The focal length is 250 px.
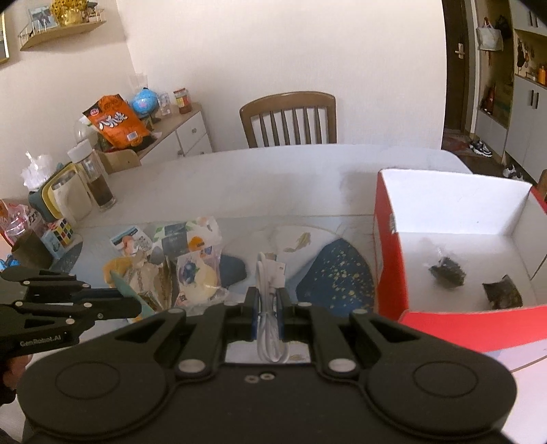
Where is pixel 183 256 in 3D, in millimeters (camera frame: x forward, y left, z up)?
(343, 119, -32)

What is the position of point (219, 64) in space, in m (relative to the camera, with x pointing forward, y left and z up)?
(1.050, 0.242, 0.845)

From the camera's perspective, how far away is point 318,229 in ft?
1.33

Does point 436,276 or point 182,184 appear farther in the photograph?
point 182,184

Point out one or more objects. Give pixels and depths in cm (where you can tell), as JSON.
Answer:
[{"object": "dark blue speckled mat", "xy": [335, 273], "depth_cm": 33.6}, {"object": "wooden chair", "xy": [287, 120], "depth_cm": 119.4}, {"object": "bottle", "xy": [95, 180], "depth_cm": 55.9}, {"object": "red box", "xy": [389, 259]}, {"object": "puzzle cube", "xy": [61, 234], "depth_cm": 50.6}, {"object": "coiled white cable", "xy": [270, 273]}]

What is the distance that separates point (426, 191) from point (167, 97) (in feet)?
4.46

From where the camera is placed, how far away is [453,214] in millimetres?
312

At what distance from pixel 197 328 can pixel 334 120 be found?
1.23m

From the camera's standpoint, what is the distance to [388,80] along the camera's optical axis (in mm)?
963

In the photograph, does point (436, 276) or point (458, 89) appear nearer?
point (436, 276)

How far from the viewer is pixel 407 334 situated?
68mm

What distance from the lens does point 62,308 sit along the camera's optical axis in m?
0.14

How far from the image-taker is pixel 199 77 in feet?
3.64

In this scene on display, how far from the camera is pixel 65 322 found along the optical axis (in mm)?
125

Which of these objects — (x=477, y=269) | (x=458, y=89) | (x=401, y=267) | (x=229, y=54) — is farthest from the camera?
(x=458, y=89)

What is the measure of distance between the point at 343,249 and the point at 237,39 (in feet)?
3.77

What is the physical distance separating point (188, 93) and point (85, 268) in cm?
111.2

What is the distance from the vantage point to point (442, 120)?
3.336 ft
